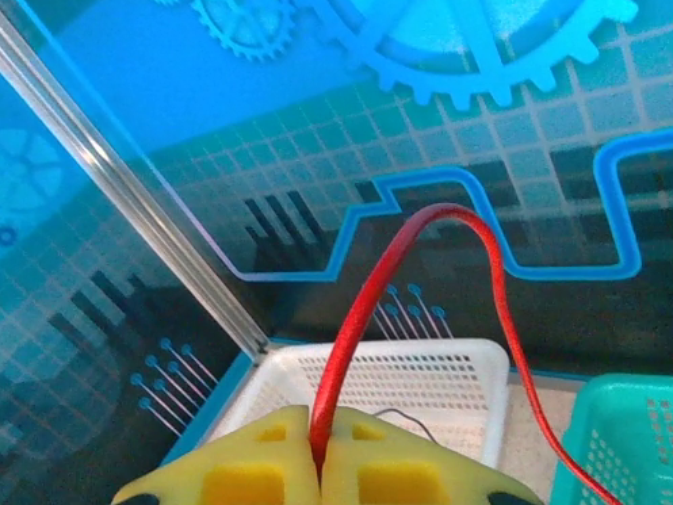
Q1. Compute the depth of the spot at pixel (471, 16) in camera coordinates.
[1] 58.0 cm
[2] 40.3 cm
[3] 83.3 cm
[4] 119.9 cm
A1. 2

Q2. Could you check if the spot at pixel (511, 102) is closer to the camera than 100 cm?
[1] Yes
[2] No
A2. 1

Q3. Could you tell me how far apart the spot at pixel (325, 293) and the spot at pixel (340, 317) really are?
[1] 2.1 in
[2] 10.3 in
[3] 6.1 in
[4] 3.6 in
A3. 1

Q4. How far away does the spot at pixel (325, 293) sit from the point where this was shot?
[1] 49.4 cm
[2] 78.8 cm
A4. 2

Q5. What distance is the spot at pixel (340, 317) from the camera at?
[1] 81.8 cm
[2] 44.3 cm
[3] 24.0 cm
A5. 1

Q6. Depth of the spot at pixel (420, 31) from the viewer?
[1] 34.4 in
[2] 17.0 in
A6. 2

